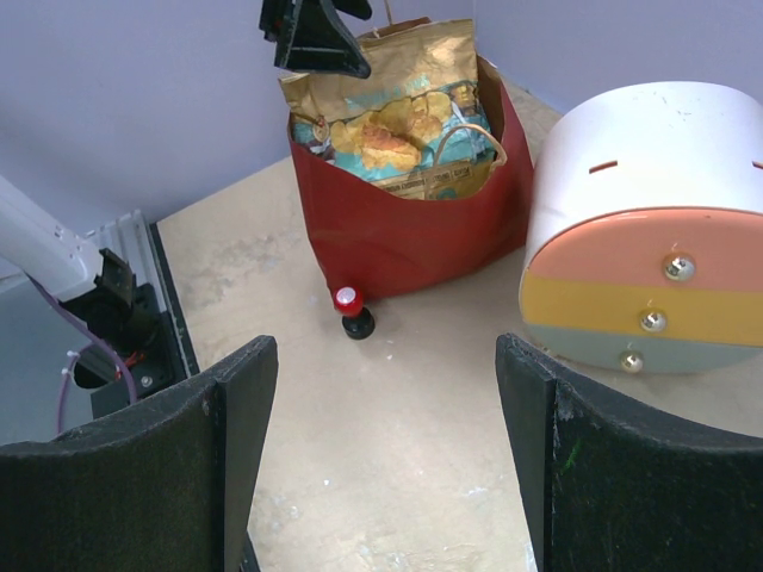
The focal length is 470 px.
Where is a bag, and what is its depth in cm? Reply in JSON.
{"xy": [379, 128], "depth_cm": 50.3}
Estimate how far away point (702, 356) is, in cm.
44.7
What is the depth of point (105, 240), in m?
0.832
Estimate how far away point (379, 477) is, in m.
0.511
